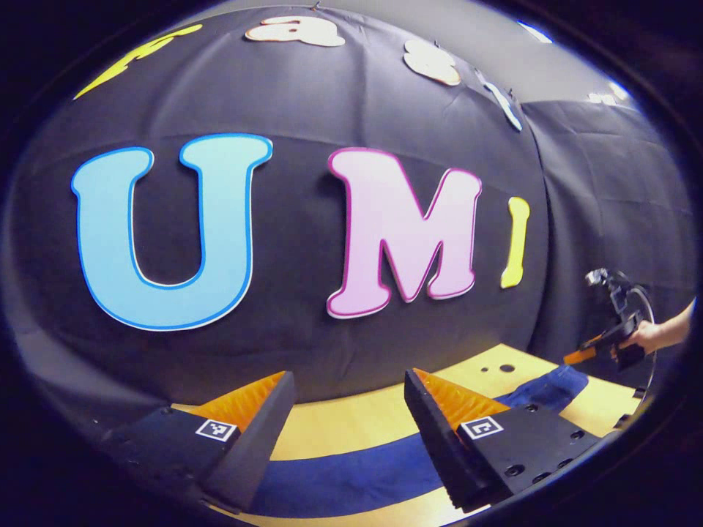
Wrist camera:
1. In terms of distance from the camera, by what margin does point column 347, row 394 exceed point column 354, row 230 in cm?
Something like 10.6 cm.
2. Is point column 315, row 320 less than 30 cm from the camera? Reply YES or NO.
NO
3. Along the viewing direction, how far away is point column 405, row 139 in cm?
The camera is 36.8 cm from point column 405, row 139.
